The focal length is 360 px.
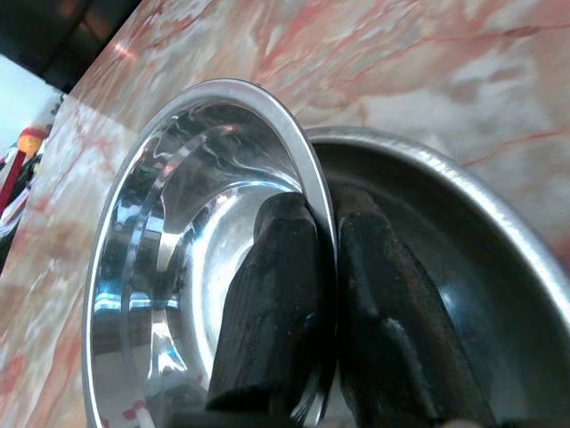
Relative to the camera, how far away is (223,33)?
1.122 feet

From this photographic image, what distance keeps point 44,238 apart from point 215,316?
0.46m

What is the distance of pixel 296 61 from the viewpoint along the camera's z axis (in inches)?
9.40

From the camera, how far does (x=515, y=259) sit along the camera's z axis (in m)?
0.09

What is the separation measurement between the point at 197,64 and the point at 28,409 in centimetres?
33.6

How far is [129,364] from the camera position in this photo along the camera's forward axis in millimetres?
158

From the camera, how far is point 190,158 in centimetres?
15.9

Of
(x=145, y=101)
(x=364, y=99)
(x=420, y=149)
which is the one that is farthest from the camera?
(x=145, y=101)

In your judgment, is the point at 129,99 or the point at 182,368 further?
the point at 129,99

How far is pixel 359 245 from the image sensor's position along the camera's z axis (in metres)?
0.07

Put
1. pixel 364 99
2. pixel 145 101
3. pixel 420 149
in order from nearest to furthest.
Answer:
pixel 420 149 < pixel 364 99 < pixel 145 101

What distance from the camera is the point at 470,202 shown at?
100mm

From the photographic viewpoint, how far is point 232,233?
16.1 centimetres

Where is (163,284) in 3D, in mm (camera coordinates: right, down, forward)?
(-59, 36, 172)

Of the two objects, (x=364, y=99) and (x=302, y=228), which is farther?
(x=364, y=99)

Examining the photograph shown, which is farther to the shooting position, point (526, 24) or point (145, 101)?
point (145, 101)

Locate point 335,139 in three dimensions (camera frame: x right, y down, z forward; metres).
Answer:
(0.019, -0.028, 0.141)

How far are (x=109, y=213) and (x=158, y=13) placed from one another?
0.56 meters

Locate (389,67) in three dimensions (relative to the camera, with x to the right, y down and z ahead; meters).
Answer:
(0.052, -0.072, 0.181)

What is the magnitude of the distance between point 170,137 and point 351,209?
0.10 meters

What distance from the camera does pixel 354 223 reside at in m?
0.07

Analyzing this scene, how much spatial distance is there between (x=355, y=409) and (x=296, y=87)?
0.20 m

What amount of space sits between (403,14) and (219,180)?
13.3 cm
